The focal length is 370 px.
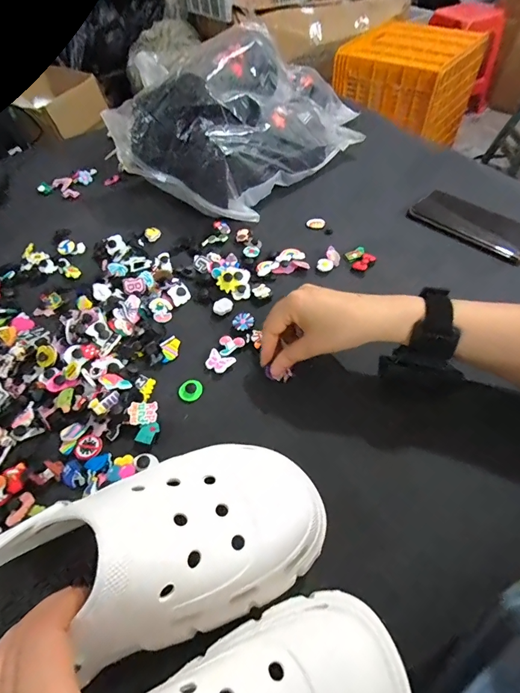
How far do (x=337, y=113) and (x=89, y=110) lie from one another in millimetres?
1849

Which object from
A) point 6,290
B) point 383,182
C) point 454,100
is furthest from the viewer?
point 454,100

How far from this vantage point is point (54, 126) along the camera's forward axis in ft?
6.245

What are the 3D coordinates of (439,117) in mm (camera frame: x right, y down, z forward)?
(697, -889, 1430)

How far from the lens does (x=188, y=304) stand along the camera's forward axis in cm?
46.1

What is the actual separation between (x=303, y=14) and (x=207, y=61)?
5.444 feet

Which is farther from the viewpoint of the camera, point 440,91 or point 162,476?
point 440,91

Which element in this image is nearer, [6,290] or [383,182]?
[6,290]

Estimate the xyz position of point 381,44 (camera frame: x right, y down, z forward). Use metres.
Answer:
(0.445, -1.101, 1.345)

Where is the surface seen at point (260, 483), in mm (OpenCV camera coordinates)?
(0, 95, 256)

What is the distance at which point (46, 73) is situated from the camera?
209.6cm

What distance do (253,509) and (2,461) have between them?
0.853ft

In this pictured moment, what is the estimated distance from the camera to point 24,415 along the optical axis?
37.3 centimetres

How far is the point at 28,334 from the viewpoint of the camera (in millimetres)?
440

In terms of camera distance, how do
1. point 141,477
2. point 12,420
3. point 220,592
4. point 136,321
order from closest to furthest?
point 220,592 < point 141,477 < point 12,420 < point 136,321

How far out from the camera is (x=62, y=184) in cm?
65.5

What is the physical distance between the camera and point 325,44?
172.9cm

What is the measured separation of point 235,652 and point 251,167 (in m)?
0.537

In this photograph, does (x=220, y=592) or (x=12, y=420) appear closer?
(x=220, y=592)

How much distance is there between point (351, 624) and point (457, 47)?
1759 millimetres

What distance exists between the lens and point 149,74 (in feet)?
2.230

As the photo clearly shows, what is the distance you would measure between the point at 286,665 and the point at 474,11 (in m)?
2.953

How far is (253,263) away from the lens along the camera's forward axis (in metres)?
0.490
